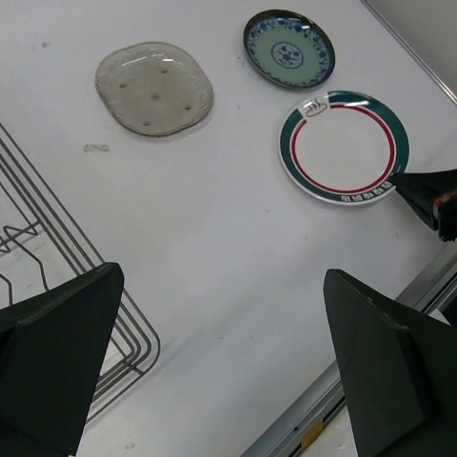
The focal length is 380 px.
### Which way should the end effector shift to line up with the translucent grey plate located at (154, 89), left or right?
Left.

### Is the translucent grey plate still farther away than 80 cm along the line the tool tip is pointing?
No.

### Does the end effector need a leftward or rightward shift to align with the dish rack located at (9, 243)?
Left.

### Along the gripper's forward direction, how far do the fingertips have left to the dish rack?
~16.3 cm.

